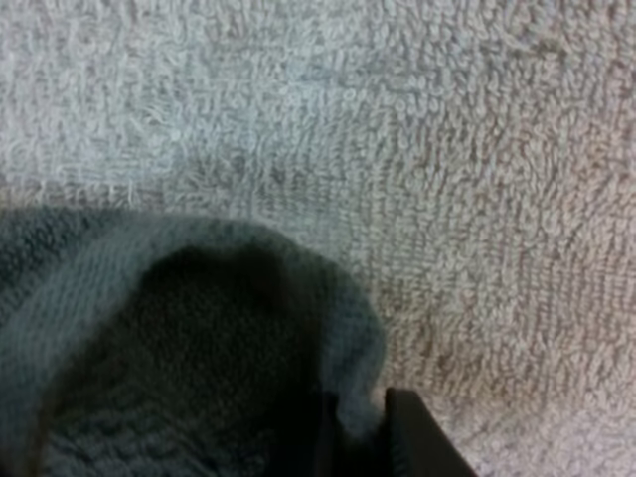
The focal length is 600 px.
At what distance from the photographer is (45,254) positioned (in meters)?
0.127

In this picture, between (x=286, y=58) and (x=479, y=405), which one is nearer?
(x=286, y=58)

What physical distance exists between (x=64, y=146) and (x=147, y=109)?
0.021 metres

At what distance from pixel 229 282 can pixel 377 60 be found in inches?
2.24

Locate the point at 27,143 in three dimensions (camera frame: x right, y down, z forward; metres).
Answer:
(-0.066, -0.023, 0.136)

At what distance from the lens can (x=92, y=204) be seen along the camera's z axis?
13.4 centimetres

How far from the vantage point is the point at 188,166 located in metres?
0.138

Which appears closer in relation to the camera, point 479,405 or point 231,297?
point 231,297

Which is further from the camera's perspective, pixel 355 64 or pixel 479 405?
pixel 479 405

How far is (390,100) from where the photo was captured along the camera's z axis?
5.24 inches

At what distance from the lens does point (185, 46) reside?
0.129 m

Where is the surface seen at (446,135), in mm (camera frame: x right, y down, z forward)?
(27, -25, 136)

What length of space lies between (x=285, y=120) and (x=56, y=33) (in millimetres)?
51

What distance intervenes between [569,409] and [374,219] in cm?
7.7

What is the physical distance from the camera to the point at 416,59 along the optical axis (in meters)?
0.130

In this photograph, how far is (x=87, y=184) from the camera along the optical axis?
135 mm

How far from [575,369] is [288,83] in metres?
0.104

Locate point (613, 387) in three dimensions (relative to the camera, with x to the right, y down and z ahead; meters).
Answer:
(0.076, 0.037, 0.162)

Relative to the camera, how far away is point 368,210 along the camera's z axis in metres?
0.143

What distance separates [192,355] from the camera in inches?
4.79

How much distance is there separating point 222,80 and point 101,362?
6.3 centimetres
